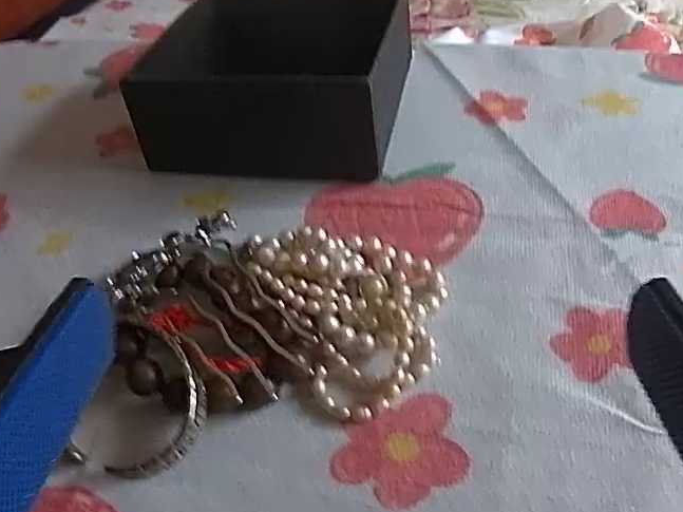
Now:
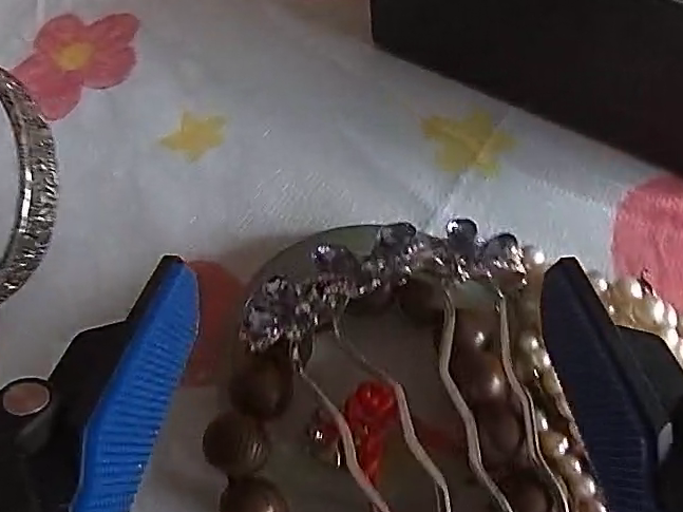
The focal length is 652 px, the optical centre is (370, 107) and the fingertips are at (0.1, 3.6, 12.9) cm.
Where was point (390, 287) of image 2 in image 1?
[175, 268]
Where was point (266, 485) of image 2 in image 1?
[140, 363]
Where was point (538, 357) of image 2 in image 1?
[265, 274]
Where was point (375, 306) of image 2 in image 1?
[172, 281]
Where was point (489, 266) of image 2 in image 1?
[222, 240]
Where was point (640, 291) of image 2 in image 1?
[315, 235]
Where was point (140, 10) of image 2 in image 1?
[4, 189]
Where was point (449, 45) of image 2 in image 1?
[187, 154]
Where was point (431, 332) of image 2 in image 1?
[203, 284]
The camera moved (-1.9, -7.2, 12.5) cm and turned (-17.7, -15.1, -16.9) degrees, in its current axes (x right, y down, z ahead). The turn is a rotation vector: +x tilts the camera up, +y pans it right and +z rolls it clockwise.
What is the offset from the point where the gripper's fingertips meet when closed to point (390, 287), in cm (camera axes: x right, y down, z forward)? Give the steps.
Same point in image 1: (175, 268)
Lens distortion: small
Corrected for the turn = (175, 268) rotated by (17.7, 15.1, 16.9) degrees = (346, 28)
Disparity in y = 28 − 287 = -259 px
Pixels from centre = 28 − 107 = -79 px
Depth = (focal length × move down − pixels from centre × move ahead) ÷ disparity = (652 × (-7.2) − (-79) × 12.5) ÷ (-259) = (-4694.4 − (-987.5)) ÷ (-259) = -3706.9 ÷ (-259) = 14.3 cm
Right of the camera ≈ 0.4 cm
Down from the camera ≈ 4.1 cm
From the fingertips = (right, down, depth) − fingertips = (0.4, 4.1, 14.3) − (0.1, 3.6, 12.9) = (0.3, 0.5, 1.4) cm
Between the fingers? maybe
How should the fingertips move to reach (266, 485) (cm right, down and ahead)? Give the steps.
Same point in image 1: (140, 363)
Lens distortion: large, but it has little effect on this depth
Corrected for the turn = (140, 363) rotated by (17.7, 15.1, 16.9) degrees = (298, 99)
Disparity in y = 99 − 485 = -386 px
Pixels from centre = 99 − 107 = -8 px
Depth = (focal length × move down − pixels from centre × move ahead) ÷ disparity = (652 × (-7.2) − (-8) × 12.5) ÷ (-386) = (-4694.4 − (-100)) ÷ (-386) = -4594.4 ÷ (-386) = 11.9 cm
Right of the camera ≈ -2.2 cm
Down from the camera ≈ 7.9 cm
From the fingertips = (right, down, depth) − fingertips = (-2.2, 7.9, 11.9) − (0.1, 3.6, 12.9) = (-2.3, 4.3, -1.0) cm
Between the fingers? no
